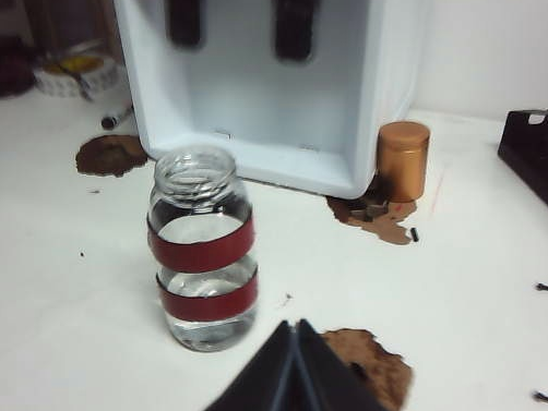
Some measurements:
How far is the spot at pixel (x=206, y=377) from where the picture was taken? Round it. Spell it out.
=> Thirty-two centimetres
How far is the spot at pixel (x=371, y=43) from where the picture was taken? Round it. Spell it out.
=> Thirty-nine centimetres
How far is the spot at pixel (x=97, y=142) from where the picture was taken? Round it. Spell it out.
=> Fifty-nine centimetres
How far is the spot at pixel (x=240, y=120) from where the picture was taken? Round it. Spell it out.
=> Fifty-three centimetres
